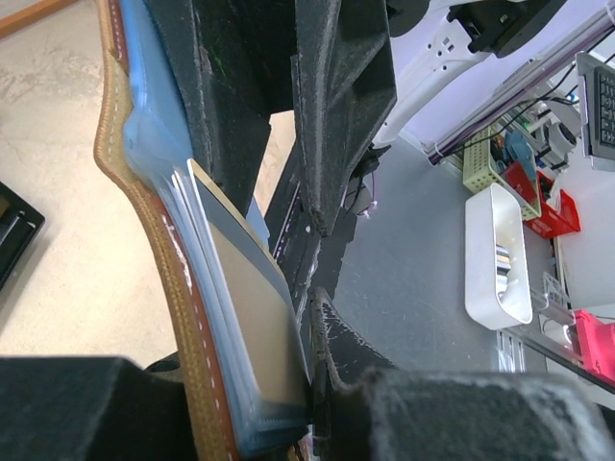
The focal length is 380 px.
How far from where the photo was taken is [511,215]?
0.877 meters

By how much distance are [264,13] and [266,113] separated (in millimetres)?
36

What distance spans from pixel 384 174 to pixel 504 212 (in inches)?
12.55

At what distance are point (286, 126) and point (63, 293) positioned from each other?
0.469 meters

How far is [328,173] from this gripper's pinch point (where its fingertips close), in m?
0.061

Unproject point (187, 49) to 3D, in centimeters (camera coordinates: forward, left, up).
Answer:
(10.4, 3.5, 5.2)

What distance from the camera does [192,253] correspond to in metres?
0.072

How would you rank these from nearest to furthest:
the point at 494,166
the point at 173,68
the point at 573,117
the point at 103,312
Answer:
the point at 173,68, the point at 103,312, the point at 573,117, the point at 494,166

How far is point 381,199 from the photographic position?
759 mm

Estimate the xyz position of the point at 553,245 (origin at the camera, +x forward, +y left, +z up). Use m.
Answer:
(2.960, -1.925, -0.092)

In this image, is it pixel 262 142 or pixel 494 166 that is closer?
pixel 262 142

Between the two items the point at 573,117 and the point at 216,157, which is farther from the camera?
the point at 573,117

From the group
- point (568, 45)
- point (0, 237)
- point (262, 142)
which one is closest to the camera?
point (262, 142)

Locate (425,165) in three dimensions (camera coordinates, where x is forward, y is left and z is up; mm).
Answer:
(903, -273, 165)

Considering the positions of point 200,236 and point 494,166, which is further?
point 494,166

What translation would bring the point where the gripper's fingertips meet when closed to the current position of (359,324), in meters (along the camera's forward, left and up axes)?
(0.450, -0.084, -0.120)

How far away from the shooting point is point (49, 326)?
39.1 cm

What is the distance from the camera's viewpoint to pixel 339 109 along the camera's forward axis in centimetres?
12.4

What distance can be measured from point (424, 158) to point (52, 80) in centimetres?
75.1

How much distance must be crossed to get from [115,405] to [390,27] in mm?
266

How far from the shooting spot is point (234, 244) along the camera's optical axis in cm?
8.7

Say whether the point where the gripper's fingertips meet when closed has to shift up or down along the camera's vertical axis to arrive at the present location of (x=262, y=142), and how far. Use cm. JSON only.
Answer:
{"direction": "up", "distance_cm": 6.1}

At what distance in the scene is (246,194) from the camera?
0.409ft

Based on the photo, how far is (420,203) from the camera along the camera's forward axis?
825mm

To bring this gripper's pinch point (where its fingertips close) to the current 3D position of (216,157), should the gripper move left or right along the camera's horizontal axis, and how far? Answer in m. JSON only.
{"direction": "left", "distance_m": 0.020}

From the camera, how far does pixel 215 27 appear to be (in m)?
0.116

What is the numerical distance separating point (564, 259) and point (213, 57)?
11.100 feet
